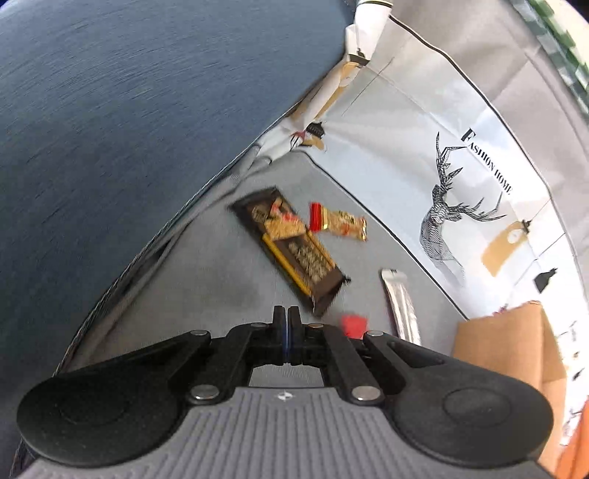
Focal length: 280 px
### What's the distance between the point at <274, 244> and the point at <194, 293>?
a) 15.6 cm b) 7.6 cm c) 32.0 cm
b

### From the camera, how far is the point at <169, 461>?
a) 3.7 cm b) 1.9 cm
a

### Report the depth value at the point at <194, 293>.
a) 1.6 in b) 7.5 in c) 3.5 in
b

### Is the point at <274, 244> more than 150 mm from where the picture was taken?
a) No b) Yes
b

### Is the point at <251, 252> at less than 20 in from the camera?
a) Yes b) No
a

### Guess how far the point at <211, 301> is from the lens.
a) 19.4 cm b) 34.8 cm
a

